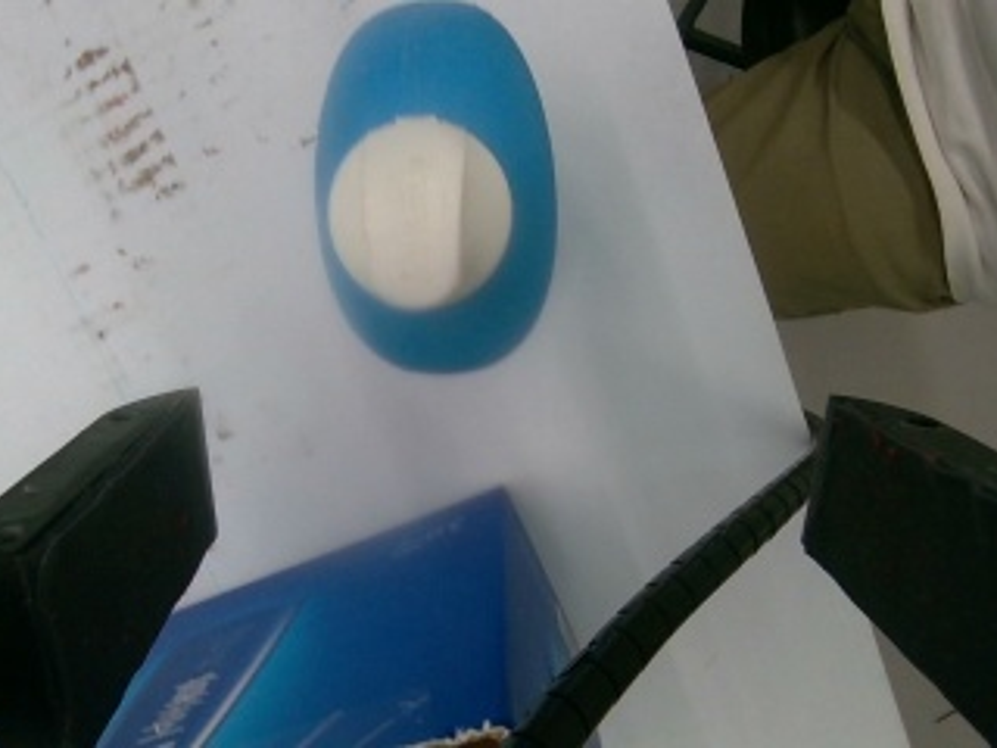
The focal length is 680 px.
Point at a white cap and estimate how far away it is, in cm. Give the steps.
Pixel: (419, 194)
Opposite edges: (354, 147), (486, 279)
Apparent size = √((486 − 354)² + (279 − 147)²) = 187 px
Real size ≈ 3.4 cm
Depth = focal length × real size / apparent size = 680 × 3.4 / 187 = 12.4 cm
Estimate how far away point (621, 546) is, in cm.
32.8
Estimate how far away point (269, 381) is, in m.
0.327
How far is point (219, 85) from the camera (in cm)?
30.6
